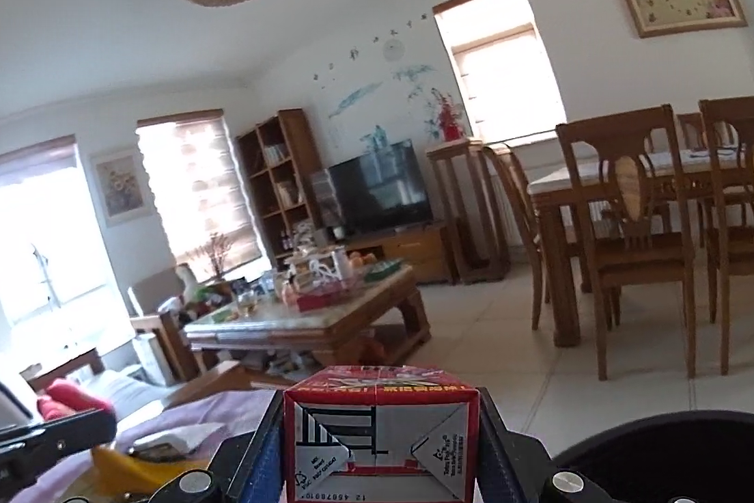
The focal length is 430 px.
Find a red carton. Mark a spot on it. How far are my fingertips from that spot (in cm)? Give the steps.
Where the fingertips would meet: pixel (378, 418), depth ≈ 12.9 cm
Red carton: pixel (367, 436), depth ≈ 9.8 cm
Ahead = object depth - fingertip depth = 9.8 - 12.9 = -3.1 cm
Right of the fingertips ≈ -0.3 cm
Down from the fingertips ≈ -0.4 cm
Straight-line distance = sqrt(ahead^2 + right^2 + down^2) = sqrt((-3.1)^2 + (-0.3)^2 + (-0.4)^2) = 3.1 cm
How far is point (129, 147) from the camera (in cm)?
347.3
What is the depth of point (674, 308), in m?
1.833
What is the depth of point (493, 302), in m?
2.784
